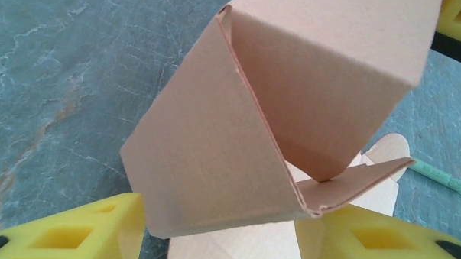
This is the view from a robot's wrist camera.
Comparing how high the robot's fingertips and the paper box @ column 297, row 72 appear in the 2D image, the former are lower.
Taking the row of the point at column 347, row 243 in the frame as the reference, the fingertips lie above it.
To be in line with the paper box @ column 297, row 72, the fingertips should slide 17 millimeters to the right.
